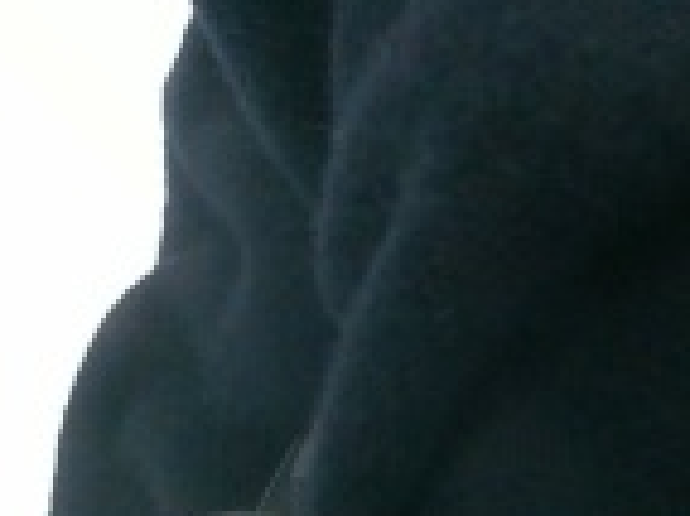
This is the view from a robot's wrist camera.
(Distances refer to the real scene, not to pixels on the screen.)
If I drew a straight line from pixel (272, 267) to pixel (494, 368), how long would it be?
~4.1 centimetres
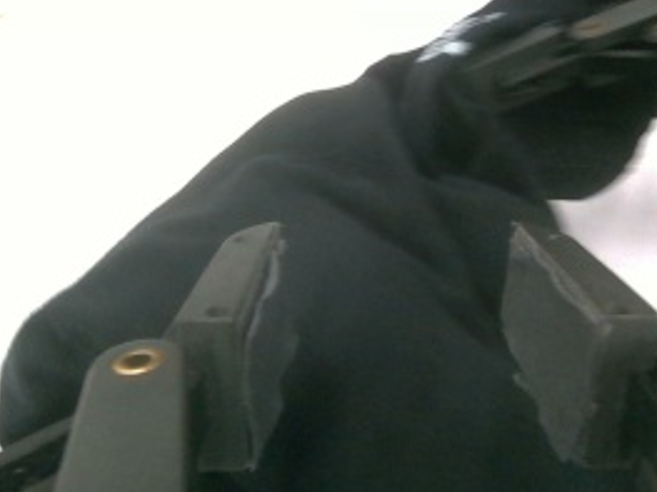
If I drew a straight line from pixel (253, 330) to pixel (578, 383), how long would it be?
~4.6 centimetres
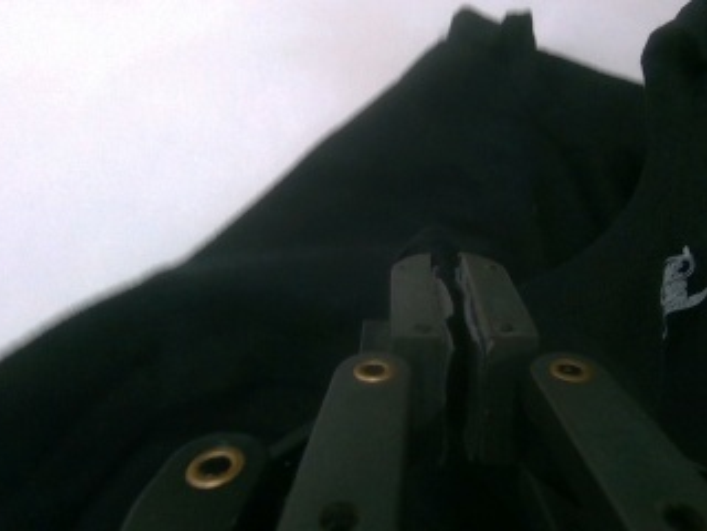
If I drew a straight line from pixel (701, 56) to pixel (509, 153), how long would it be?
~8.9 centimetres
